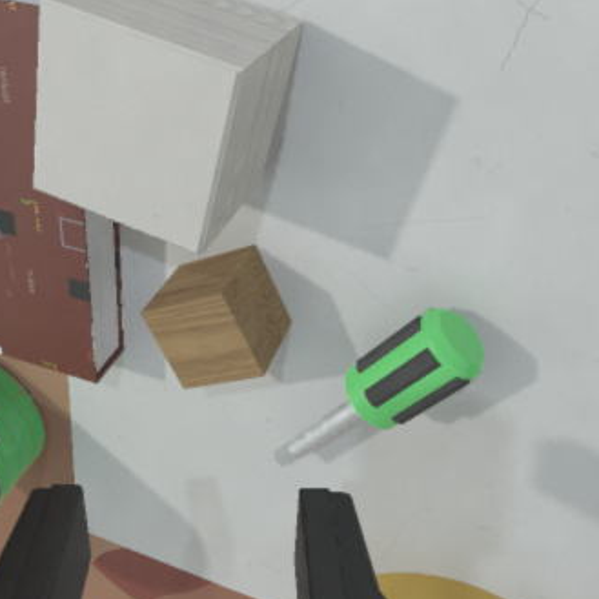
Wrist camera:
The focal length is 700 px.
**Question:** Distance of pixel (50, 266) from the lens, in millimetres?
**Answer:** 242 millimetres

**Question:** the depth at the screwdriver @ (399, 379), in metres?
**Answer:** 0.223 metres

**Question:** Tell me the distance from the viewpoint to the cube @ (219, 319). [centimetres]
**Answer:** 22.2 centimetres

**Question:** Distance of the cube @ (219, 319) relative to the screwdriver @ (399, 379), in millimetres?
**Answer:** 60 millimetres

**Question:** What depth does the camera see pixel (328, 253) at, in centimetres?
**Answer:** 23.6 centimetres

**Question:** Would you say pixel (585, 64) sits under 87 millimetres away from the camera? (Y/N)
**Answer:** N

